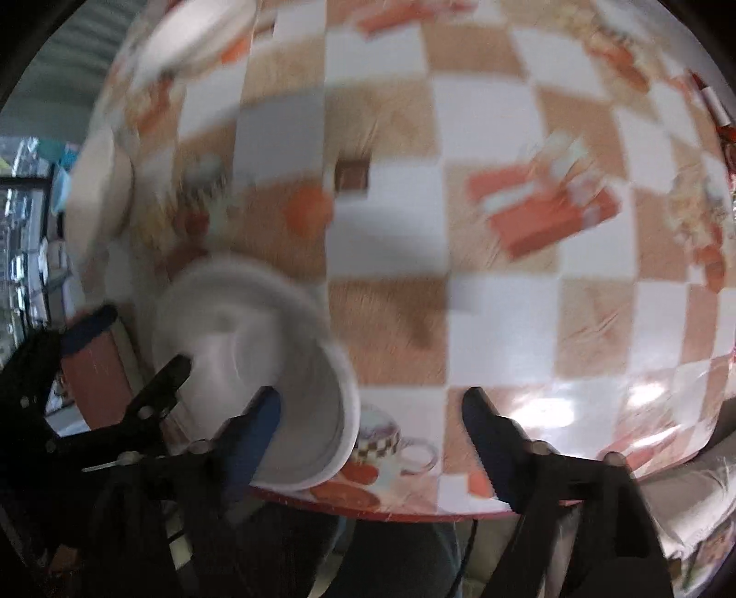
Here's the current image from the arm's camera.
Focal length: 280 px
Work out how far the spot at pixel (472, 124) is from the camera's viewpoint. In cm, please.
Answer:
The depth is 12.6 cm.
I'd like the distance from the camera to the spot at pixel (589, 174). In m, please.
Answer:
About 0.115 m.
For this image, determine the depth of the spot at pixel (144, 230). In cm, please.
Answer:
18.5 cm from the camera.
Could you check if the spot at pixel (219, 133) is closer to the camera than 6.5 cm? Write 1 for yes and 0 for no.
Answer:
0
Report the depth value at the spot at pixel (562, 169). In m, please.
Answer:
That's 0.119 m.
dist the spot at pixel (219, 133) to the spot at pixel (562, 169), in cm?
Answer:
Roughly 22.9 cm.
